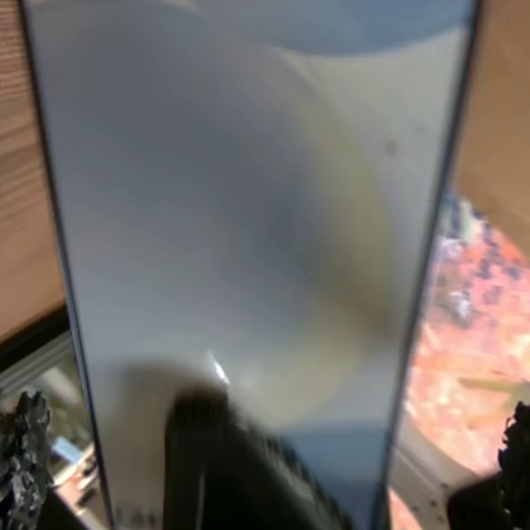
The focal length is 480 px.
Operator: How far must the end effector move forward until its tips are level with the phone at pixel (x=249, y=117)?
Robot: 0.013m
Operator: how much to nudge the hand left or right for the phone at pixel (x=249, y=117)
Robot: left: 0.005m
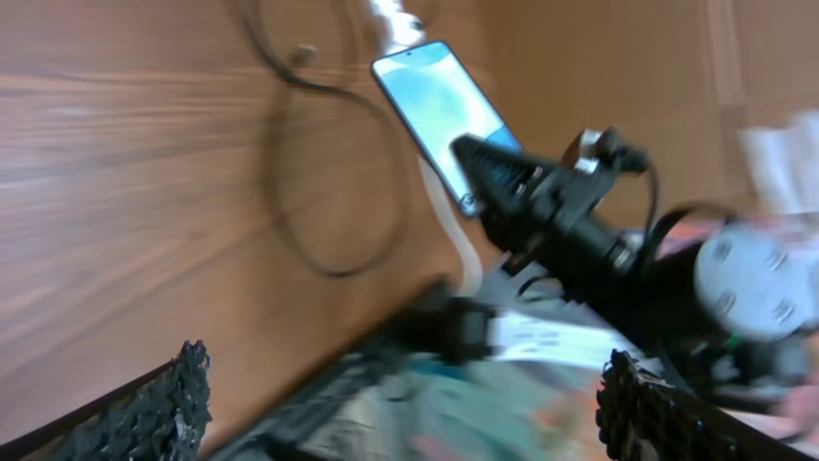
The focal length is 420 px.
Operator: How far must the end effector move forward until its tips are level with the phone at pixel (x=444, y=109)?
[a] 0.278m
[b] 0.473m
[c] 0.163m
[d] 0.096m
Robot: [a] 0.278m
Operator: how much to nudge the hand left or right for the phone at pixel (x=444, y=109)
[a] left: 0.028m
[b] right: 0.028m
Robot: [b] right: 0.028m
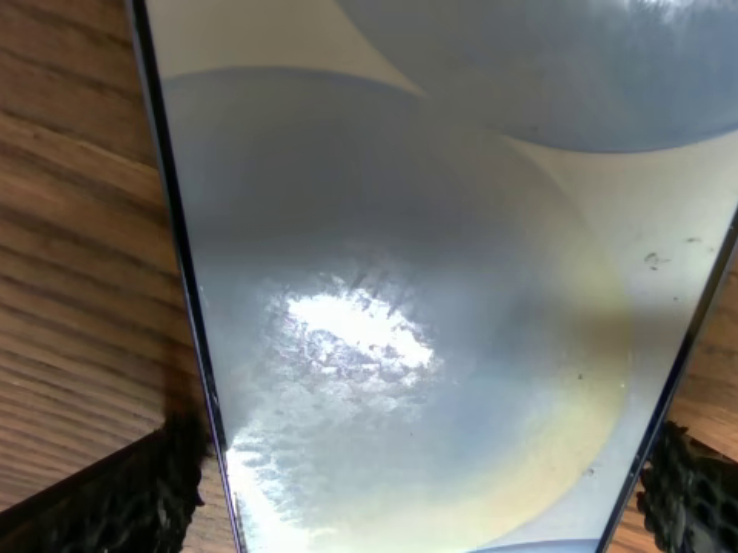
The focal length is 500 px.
Operator: how much to nudge the hand left or right for the phone at pixel (x=463, y=171)
Robot: right: 0.006m
